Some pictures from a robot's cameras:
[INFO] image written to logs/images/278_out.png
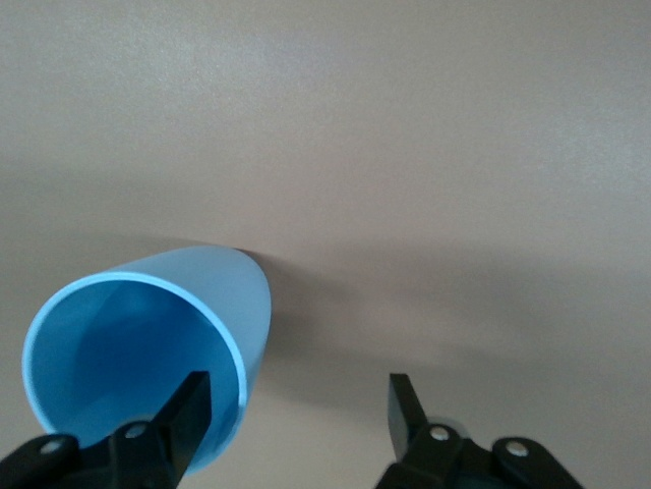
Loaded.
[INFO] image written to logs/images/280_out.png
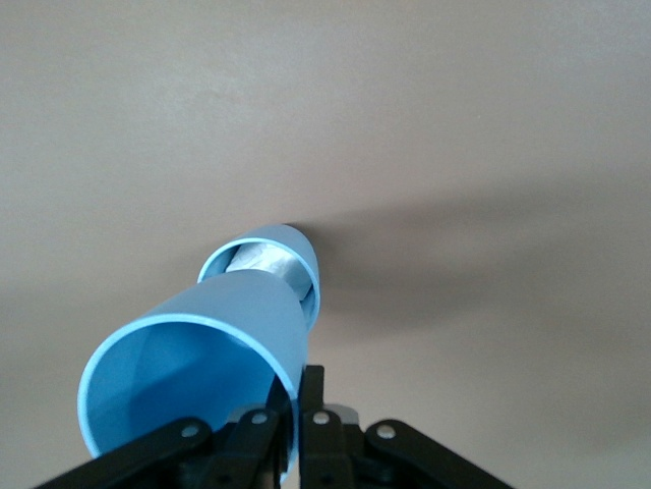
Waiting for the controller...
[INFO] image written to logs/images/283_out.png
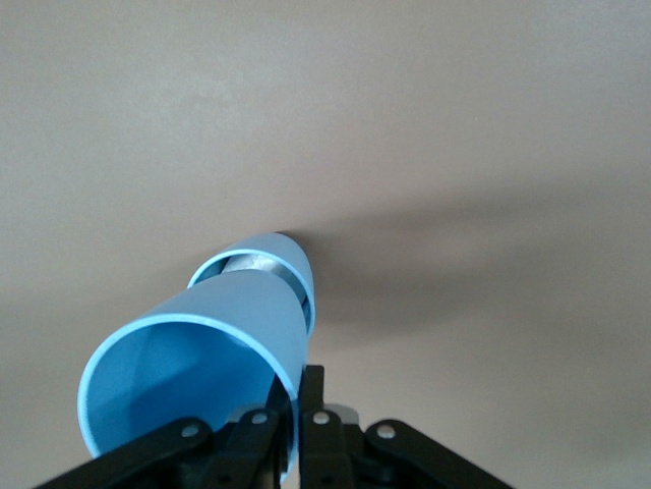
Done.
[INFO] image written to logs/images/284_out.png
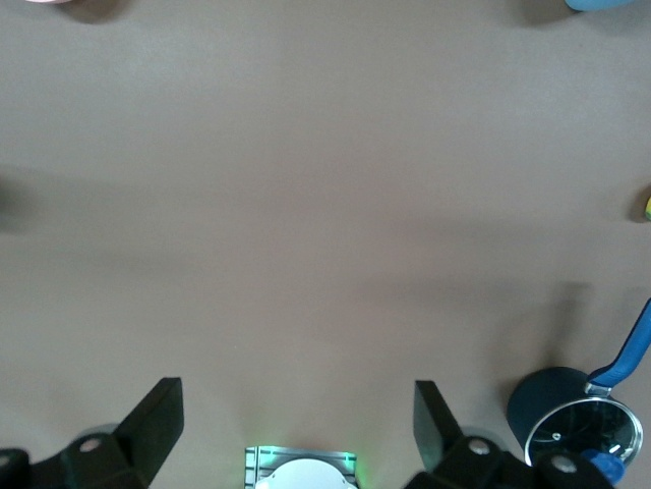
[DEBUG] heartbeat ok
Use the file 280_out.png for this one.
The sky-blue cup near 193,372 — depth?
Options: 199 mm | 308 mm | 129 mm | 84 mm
199 mm
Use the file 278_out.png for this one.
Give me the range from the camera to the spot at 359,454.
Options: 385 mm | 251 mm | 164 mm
251 mm
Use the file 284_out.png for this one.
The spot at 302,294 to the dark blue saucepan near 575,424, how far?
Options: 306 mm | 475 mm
475 mm
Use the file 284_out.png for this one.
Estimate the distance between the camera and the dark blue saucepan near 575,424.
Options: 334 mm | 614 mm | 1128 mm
614 mm
